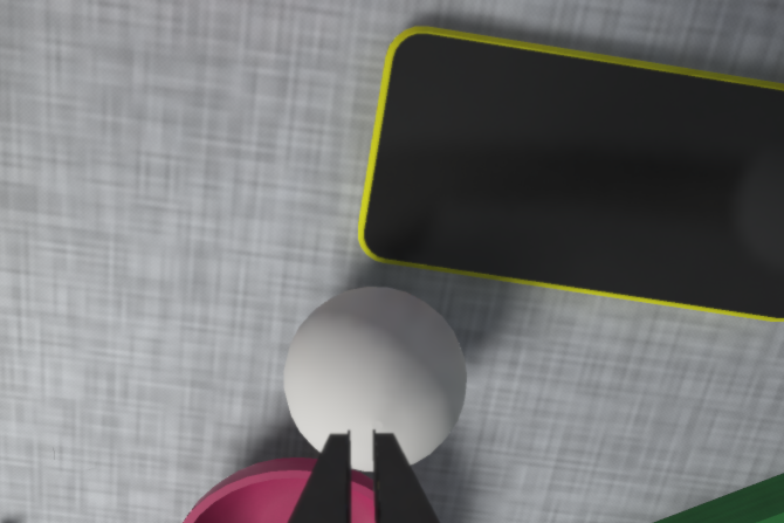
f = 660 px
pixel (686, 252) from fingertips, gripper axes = 10.5 cm to the right; 2.9 cm up; 7.0 cm forward
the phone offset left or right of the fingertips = 7.4 cm to the right
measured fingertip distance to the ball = 2.7 cm
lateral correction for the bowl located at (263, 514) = 3.6 cm to the left
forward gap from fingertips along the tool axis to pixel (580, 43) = 8.1 cm
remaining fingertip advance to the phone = 7.1 cm
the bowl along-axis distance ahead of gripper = 7.1 cm
